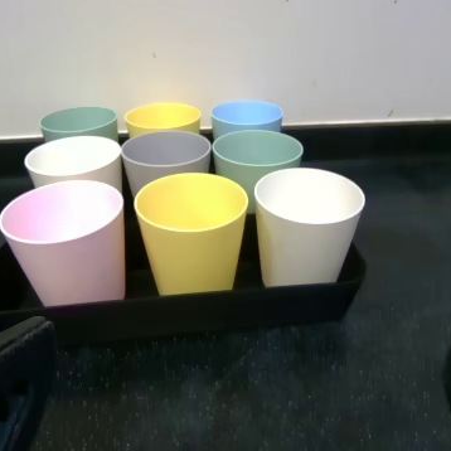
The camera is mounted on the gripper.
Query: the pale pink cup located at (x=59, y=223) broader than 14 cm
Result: no
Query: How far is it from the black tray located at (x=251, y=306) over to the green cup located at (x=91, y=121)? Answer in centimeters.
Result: Around 27 cm, point to point.
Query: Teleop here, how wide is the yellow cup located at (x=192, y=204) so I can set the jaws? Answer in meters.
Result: 0.06 m
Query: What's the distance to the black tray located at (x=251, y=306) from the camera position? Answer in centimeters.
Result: About 28 cm.
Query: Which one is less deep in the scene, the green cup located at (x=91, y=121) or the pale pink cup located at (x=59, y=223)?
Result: The closer one is the pale pink cup.
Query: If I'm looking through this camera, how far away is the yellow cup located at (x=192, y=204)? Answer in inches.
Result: The depth is 12 in.
